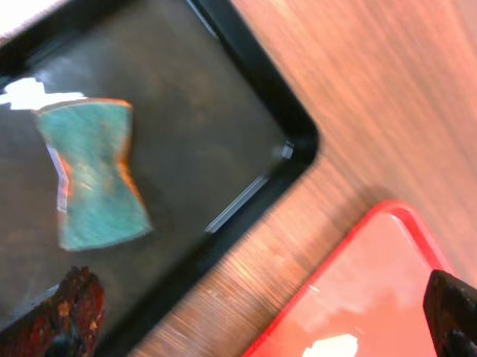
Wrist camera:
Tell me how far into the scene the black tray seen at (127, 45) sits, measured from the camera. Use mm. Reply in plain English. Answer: Approximately 242 millimeters.
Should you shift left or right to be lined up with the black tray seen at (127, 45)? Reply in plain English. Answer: My answer: left.
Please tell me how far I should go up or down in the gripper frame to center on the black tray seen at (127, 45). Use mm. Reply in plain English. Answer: Move 46 millimeters up.
